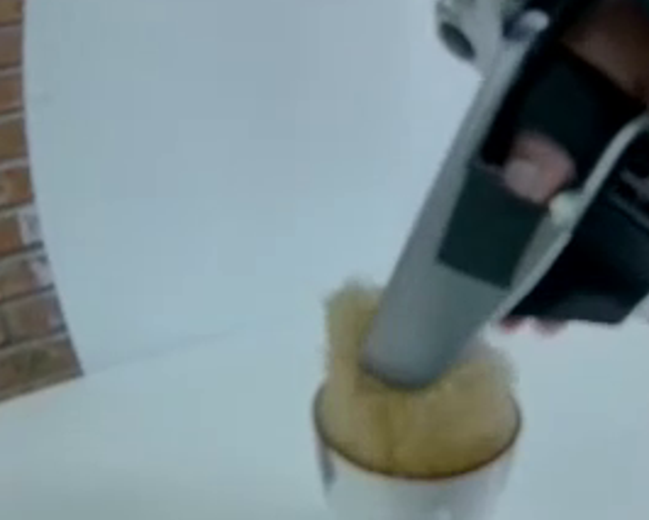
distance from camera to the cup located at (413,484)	3.6 inches.
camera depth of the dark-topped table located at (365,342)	Not in frame.
